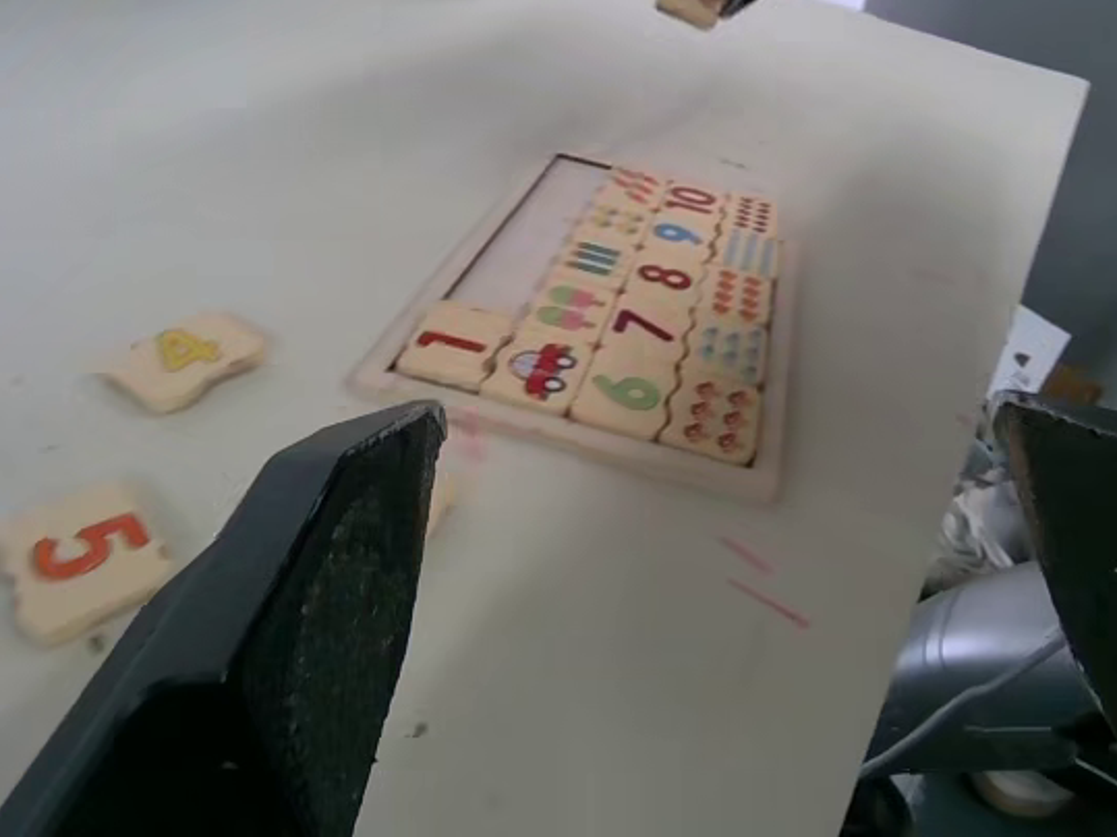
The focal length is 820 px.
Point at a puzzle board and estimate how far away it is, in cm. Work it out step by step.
Pixel: (606, 320)
Opposite edges: (442, 268), (790, 355)
Size in pixels = sqrt((790 - 442)^2 + (355 - 268)^2) = 359 px
True size ≈ 12.8 cm
Distance = focal length * true size / size in pixels = 820 * 12.8 / 359 = 29.2 cm
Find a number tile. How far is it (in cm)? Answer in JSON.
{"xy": [86, 558], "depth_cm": 17.2}
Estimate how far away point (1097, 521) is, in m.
0.082
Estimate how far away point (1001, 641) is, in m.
0.438
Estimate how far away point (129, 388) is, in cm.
22.0
